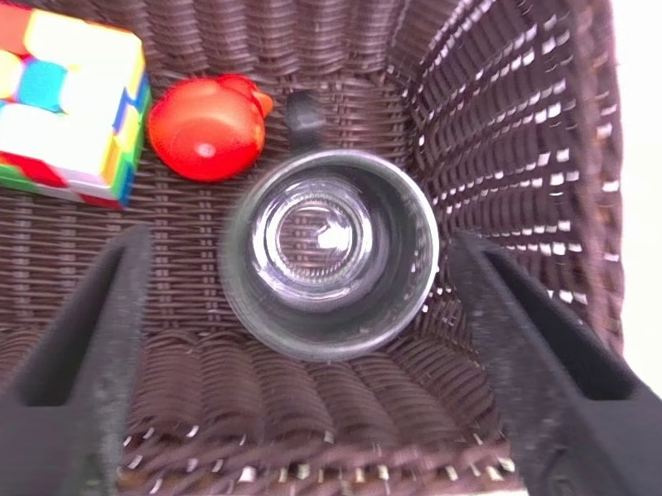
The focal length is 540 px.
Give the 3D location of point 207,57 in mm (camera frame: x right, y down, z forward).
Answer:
(-58, -89, 245)

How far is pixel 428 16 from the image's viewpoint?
0.748 ft

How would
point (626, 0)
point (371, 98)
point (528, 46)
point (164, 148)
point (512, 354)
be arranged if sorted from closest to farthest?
point (512, 354), point (528, 46), point (164, 148), point (371, 98), point (626, 0)

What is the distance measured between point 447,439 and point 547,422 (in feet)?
0.286

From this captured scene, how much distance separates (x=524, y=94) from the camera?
0.205 metres

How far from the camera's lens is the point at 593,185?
7.12 inches

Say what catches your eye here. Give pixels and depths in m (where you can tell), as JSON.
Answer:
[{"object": "cube", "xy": [45, 98], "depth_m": 0.181}, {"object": "upright mug", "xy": [329, 251]}]

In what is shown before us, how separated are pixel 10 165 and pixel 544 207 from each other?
0.647 feet

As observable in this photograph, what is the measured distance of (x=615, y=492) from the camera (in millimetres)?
77

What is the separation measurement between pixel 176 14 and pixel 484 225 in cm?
15.3

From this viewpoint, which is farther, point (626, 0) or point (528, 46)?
point (626, 0)

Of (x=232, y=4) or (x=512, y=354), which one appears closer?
(x=512, y=354)

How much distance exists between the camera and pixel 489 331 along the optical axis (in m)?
0.115

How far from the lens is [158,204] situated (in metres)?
0.243

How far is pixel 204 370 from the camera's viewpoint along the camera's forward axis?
202 millimetres

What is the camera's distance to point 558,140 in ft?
0.625

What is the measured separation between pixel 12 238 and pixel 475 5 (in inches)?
8.67

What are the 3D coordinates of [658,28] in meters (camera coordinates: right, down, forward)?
(0.181, -0.123, 0.327)
